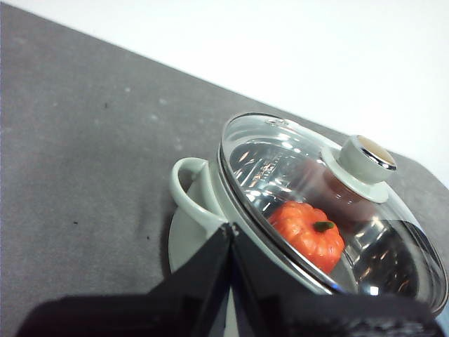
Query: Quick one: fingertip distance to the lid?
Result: Roughly 22.3 cm.
